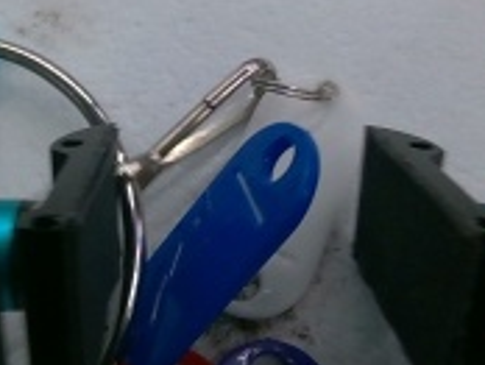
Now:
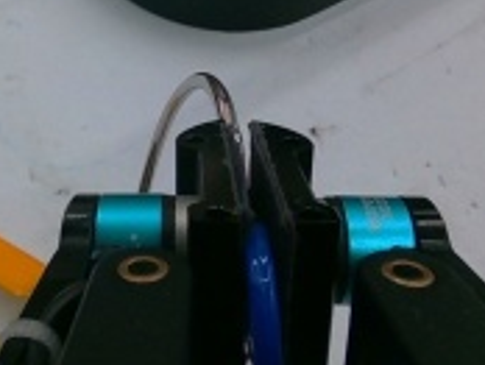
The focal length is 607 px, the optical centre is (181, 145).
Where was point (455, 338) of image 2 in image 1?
on the gripper
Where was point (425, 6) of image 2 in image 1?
out of view
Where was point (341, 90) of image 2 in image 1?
out of view
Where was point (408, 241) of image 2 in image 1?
on the gripper
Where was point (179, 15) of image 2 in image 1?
out of view
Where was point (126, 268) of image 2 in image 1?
on the gripper
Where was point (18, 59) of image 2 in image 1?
out of view
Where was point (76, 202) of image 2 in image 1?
on the gripper
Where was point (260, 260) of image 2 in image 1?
on the gripper
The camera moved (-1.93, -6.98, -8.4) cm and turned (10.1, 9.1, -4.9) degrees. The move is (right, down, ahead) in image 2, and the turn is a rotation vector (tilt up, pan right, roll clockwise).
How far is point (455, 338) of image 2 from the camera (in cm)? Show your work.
In image 1: it moves with the camera, so can't triangulate
Depth ≈ 6.1 cm
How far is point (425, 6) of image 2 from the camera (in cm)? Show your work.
In image 1: out of view, so can't triangulate
Depth ≈ 32.9 cm
